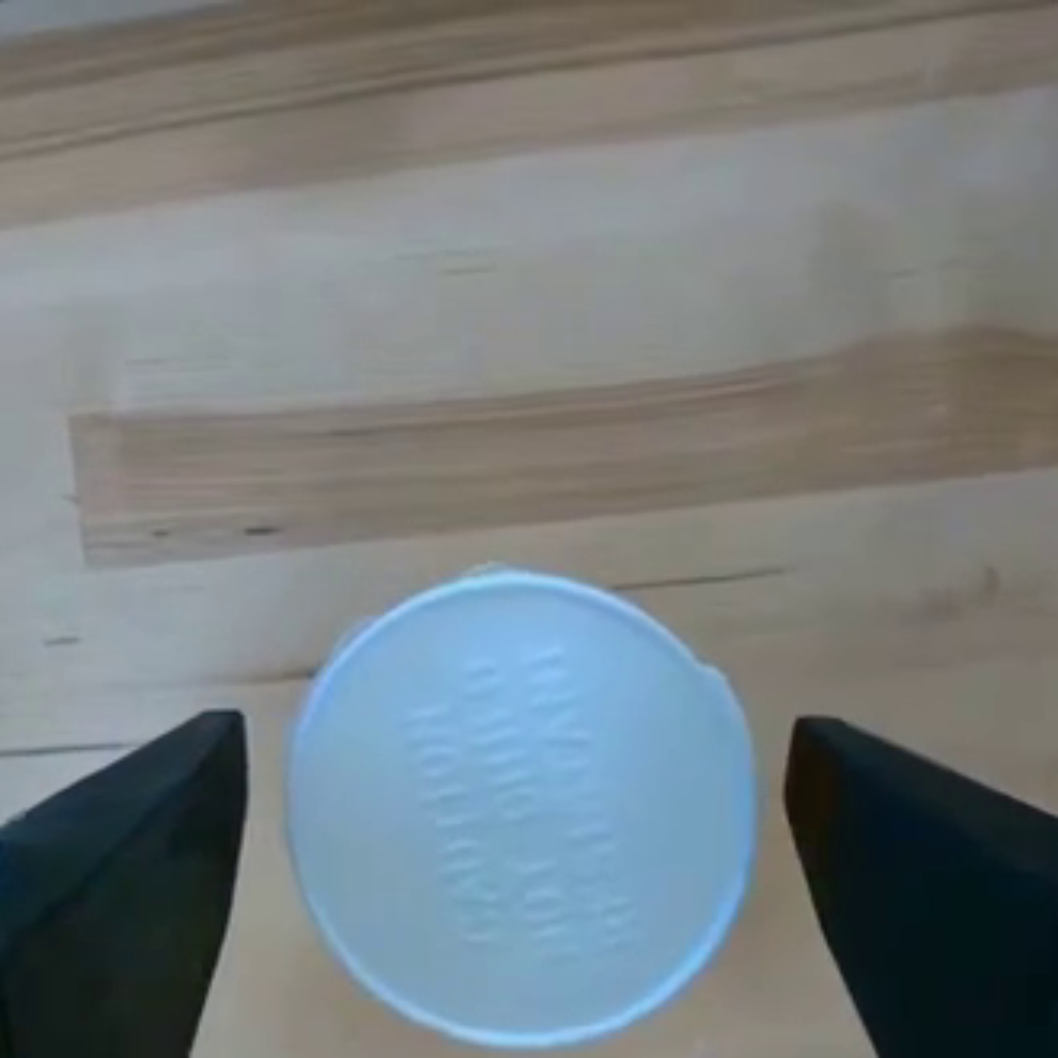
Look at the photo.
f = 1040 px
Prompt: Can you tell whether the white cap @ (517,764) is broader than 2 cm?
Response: yep

